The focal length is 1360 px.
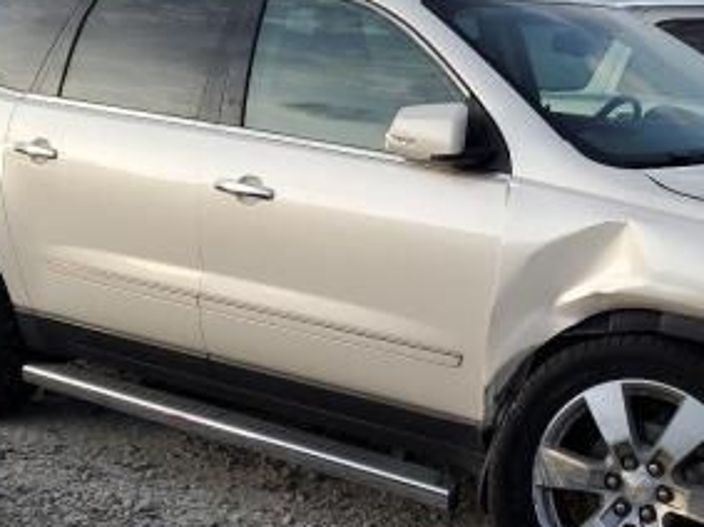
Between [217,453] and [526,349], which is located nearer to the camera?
[526,349]

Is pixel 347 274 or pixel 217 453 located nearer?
pixel 347 274

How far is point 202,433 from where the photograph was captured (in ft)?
14.7

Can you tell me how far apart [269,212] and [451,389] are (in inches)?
31.8

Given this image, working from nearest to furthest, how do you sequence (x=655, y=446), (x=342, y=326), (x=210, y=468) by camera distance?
(x=655, y=446) < (x=342, y=326) < (x=210, y=468)

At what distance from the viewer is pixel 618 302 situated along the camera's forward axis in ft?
11.6

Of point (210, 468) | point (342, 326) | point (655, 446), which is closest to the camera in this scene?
point (655, 446)

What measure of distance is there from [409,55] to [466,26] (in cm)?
20

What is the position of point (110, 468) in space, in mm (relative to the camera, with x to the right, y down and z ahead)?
(-852, 730, 4943)

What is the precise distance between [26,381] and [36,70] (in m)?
1.16

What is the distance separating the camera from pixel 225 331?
174 inches

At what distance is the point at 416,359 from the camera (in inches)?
155

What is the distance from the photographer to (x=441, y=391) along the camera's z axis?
3898 mm

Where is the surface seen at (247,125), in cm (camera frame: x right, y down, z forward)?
(-33, -44, 441)

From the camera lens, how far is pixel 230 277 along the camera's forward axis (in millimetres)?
4351

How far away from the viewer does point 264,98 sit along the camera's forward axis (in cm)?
441

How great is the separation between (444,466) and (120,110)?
5.55 feet

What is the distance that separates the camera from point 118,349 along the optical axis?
15.8ft

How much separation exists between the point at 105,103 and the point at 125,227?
1.65 ft

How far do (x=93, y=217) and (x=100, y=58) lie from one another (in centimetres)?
61

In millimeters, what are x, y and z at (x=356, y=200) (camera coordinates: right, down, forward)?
(16, -186, 4017)

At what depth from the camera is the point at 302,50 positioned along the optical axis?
440cm

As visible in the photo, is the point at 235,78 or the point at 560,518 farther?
the point at 235,78
